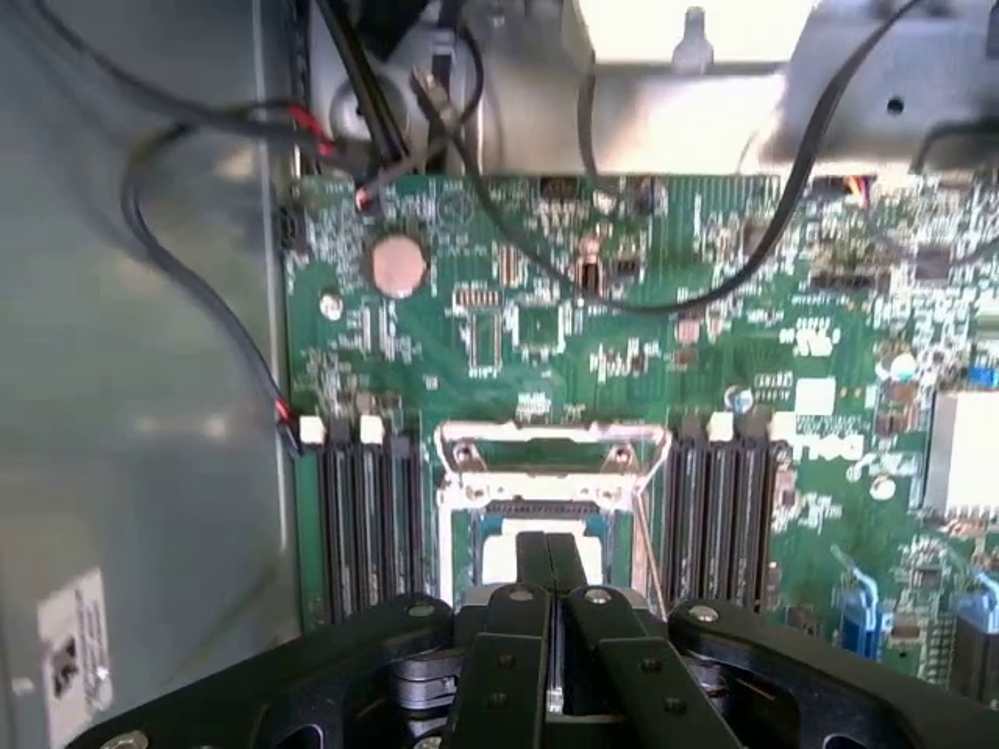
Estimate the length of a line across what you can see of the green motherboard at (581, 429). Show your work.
Real size ≈ 22.1 cm
Endpoints: (327, 429), (987, 429)
Size in pixels = 987 - 327 = 660 px
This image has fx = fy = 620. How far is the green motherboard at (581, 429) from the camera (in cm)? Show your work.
Depth = focal length * real size / size in pixels = 620 * 22.1 / 660 = 20.8 cm
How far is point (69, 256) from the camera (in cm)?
11.5
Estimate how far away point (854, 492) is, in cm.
21.8
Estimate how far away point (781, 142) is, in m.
0.214
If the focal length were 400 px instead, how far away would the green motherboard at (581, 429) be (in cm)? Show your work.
Depth = focal length * real size / size in pixels = 400 * 22.1 / 660 = 13.4 cm
